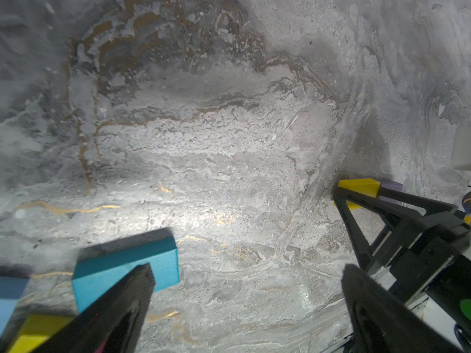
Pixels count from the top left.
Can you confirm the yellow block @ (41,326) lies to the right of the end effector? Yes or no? no
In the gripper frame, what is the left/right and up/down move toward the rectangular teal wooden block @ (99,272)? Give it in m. The in-plane displacement from the gripper axis to the rectangular teal wooden block @ (99,272) amounts to 0.089 m left and 0.022 m down.
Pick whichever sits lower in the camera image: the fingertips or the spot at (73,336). In the camera image, the spot at (73,336) appears lower than the fingertips.
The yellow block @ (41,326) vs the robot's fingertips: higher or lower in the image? In the image, the yellow block @ (41,326) appears lower than the robot's fingertips.
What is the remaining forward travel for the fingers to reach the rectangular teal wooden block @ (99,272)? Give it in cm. Counting only the direction the gripper points, the rectangular teal wooden block @ (99,272) is ahead of the jaw tips by 1.9 cm.
